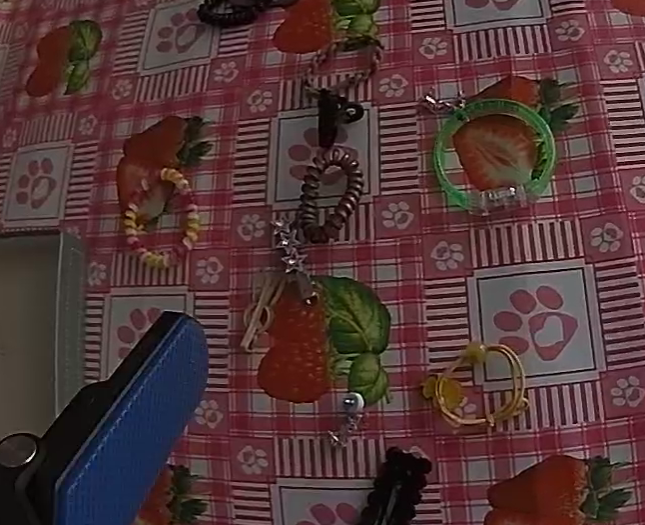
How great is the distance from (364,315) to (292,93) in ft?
0.547

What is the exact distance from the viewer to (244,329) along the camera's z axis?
0.393 m

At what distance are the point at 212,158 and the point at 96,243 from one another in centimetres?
11.2

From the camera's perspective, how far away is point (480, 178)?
1.217 ft

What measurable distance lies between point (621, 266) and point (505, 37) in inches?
6.99

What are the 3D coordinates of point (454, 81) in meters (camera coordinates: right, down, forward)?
(0.088, -0.121, 0.393)

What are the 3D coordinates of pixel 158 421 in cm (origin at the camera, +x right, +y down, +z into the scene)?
(-3.1, 3.0, 11.0)

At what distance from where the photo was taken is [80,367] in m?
0.414

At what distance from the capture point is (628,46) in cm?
36.0

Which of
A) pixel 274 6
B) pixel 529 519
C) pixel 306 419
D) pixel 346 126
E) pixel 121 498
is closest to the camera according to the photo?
pixel 121 498

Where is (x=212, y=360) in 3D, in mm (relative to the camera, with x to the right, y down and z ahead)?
(-73, 64, 393)

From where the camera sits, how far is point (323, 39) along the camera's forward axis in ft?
1.411

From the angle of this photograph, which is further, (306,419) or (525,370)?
(306,419)

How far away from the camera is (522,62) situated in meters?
0.383

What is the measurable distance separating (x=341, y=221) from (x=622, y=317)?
0.176 meters

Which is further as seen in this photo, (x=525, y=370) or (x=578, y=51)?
(x=578, y=51)

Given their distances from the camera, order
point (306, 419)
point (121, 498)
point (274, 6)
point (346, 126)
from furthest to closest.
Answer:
point (274, 6) → point (346, 126) → point (306, 419) → point (121, 498)

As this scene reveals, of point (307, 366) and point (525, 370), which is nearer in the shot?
point (525, 370)

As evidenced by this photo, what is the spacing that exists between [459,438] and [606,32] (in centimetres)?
28.5

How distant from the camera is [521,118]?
37.0 centimetres

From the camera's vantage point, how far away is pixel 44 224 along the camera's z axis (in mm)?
464

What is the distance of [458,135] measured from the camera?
38.3cm
